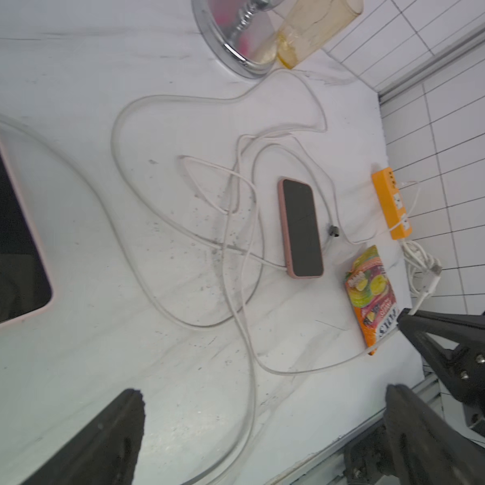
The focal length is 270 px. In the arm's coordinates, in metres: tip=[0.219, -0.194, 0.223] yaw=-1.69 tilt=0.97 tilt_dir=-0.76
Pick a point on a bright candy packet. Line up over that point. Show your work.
Bright candy packet: at (369, 288)
Where the gripper would land: (105, 349)
Error right in the picture: about 0.412 m
Error up in the picture: about 0.072 m
Picture right, in the arm's axes = (cos(yaw), sin(yaw)) = (cos(-1.69), sin(-1.69)) = (-0.119, -0.993)
Picture up, in the arm's axes = (-sin(yaw), cos(yaw)) = (0.993, -0.119)
Move = error right * picture right + error up * picture up = 0.412 * (-0.119, -0.993) + 0.072 * (0.993, -0.119) = (0.022, -0.418) m
Target = tip + move = (0.219, -0.194) + (0.022, -0.418) = (0.241, -0.612) m
Distance to move = sqrt(0.022^2 + (-0.418)^2) = 0.419 m
Lined up before moving (within 0.02 m)? 0.419 >= 0.02, so no
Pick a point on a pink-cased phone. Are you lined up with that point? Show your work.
Pink-cased phone: at (280, 186)
Where the gripper would land: (105, 349)
Error right in the picture: about 0.218 m
Error up in the picture: about 0.209 m
Picture right, in the arm's axes = (cos(yaw), sin(yaw)) = (cos(-1.69), sin(-1.69)) = (-0.119, -0.993)
Picture up, in the arm's axes = (-sin(yaw), cos(yaw)) = (0.993, -0.119)
Move = error right * picture right + error up * picture up = 0.218 * (-0.119, -0.993) + 0.209 * (0.993, -0.119) = (0.182, -0.241) m
Target = tip + move = (0.219, -0.194) + (0.182, -0.241) = (0.401, -0.435) m
Distance to move = sqrt(0.182^2 + (-0.241)^2) = 0.302 m
Lined up (within 0.02 m)? 0.302 >= 0.02, so no
